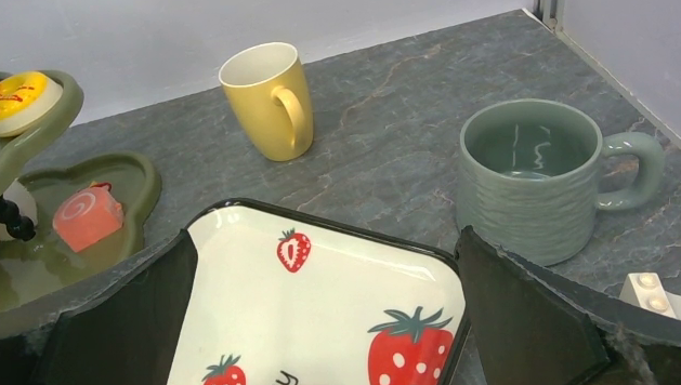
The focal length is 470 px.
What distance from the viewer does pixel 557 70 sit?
1.664 feet

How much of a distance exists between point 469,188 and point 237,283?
0.200 metres

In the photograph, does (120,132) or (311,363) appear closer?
(311,363)

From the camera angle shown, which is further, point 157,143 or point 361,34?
point 361,34

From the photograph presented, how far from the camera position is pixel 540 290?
0.095m

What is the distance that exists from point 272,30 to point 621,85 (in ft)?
1.436

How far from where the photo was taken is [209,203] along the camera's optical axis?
472 mm

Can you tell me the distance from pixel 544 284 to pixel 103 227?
452 mm

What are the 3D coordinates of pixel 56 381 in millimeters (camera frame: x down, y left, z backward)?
(30, 46, -74)

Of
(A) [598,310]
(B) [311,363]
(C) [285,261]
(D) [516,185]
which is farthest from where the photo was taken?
(C) [285,261]

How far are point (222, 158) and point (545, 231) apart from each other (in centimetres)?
34.7

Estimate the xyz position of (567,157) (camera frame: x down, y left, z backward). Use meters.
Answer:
(-0.025, -0.161, -0.335)

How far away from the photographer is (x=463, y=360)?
302mm

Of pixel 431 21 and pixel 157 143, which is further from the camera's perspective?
pixel 431 21

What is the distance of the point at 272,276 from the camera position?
38.4 cm

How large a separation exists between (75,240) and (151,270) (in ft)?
1.318

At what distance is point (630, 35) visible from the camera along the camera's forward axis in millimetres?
508

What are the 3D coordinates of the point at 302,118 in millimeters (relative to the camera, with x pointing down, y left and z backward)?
(-66, 34, -416)

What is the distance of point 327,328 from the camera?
0.339 m

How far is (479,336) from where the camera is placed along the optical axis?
5.14 inches

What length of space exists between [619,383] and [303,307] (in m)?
0.303

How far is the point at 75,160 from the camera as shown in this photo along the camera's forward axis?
597mm

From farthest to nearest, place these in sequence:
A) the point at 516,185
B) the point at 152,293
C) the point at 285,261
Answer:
the point at 285,261 > the point at 516,185 > the point at 152,293
